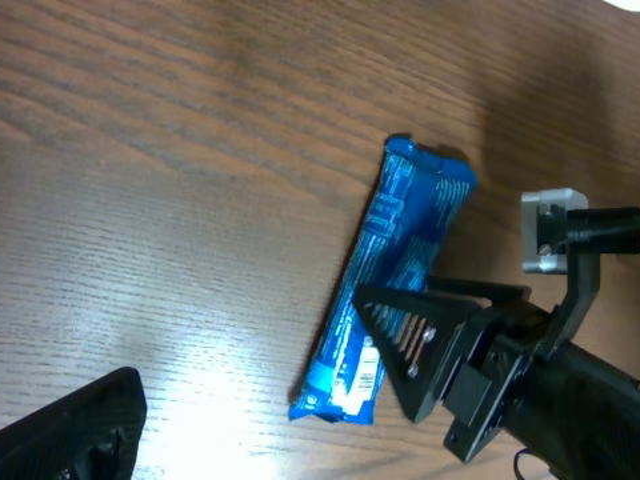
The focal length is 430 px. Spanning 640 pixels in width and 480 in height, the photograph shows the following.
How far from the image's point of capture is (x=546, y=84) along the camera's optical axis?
29.4 cm

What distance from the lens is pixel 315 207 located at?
0.279 meters

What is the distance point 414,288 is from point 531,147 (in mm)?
135

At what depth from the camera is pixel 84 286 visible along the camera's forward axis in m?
0.261

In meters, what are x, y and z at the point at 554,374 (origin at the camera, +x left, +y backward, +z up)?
(-0.107, -0.190, -0.061)

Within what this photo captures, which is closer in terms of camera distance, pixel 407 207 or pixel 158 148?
pixel 158 148

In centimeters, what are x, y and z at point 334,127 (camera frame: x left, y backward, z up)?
(-0.9, -27.0, 7.0)

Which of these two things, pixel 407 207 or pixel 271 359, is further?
pixel 271 359

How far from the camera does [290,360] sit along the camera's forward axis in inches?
11.79

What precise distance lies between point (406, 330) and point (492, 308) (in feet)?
0.169

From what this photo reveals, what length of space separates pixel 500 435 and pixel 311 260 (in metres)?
0.231

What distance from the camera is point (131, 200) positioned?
25.6 centimetres

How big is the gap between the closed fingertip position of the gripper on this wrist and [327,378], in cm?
20.6

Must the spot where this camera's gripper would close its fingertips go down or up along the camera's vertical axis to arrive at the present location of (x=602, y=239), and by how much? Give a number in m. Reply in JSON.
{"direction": "up", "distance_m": 0.034}

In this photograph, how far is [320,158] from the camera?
27.3cm

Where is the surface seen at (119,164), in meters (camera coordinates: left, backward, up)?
(0.112, -0.250, 0.042)

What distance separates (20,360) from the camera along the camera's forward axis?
263 millimetres

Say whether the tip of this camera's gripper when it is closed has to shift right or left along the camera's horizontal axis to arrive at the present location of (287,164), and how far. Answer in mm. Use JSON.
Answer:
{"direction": "left", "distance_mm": 25}

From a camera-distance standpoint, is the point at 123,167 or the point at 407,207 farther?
the point at 407,207

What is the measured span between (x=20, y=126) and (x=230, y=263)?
132mm

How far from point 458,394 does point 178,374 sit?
7.07 inches

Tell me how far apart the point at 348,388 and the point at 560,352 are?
14.6 cm

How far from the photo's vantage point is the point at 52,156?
24.2 centimetres

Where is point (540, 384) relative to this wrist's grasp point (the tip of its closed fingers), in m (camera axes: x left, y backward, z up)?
(-0.096, -0.096, -0.032)

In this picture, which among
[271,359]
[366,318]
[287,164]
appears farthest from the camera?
[271,359]

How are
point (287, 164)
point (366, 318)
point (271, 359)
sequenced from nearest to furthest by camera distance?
point (366, 318)
point (287, 164)
point (271, 359)

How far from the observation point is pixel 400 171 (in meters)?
0.272
